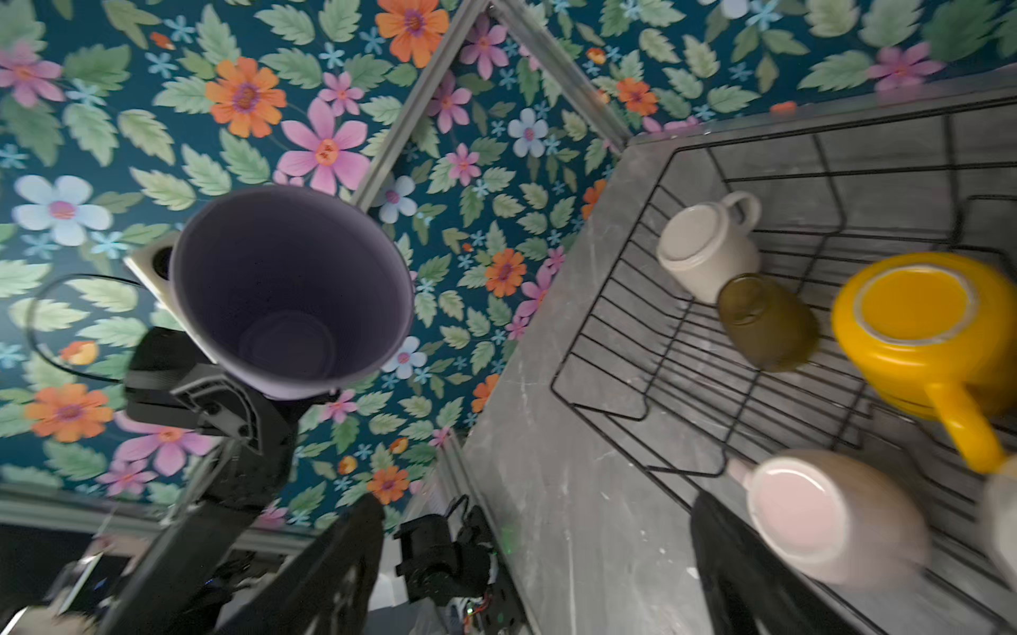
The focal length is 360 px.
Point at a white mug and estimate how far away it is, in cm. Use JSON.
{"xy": [707, 252], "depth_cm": 36.4}
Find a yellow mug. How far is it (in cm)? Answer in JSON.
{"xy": [927, 309], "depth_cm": 20.7}
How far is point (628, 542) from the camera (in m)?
0.410
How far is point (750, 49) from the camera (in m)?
0.459
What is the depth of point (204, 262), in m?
0.148
